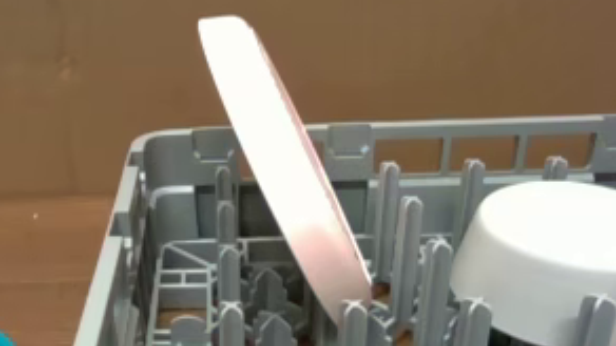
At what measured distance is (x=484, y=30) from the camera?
601 mm

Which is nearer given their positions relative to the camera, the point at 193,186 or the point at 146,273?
the point at 146,273

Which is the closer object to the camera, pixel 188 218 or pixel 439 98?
pixel 188 218

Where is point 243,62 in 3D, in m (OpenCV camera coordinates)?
(-0.032, -0.053, 0.331)

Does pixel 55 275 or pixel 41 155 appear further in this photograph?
pixel 41 155

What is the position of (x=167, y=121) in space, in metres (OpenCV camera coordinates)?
(-0.124, -0.046, 0.597)

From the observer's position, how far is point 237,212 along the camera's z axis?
486mm

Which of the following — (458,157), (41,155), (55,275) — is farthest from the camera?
(41,155)

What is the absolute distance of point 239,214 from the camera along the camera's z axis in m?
0.496

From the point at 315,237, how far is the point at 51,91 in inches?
14.52

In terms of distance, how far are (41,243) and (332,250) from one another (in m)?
0.315

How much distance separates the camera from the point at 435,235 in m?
0.513

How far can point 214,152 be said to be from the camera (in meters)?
0.482

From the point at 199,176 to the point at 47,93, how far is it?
18.8 centimetres

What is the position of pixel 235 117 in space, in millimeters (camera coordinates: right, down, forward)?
(-33, -24, 302)

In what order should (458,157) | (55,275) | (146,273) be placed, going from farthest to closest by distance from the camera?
(458,157), (55,275), (146,273)

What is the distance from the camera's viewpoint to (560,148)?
0.570 meters

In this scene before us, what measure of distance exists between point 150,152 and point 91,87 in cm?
15.2

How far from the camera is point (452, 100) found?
620 mm

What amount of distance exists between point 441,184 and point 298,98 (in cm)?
15.7

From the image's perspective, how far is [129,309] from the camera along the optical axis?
0.322 metres

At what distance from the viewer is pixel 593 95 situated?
2.078 feet

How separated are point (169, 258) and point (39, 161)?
0.202 m
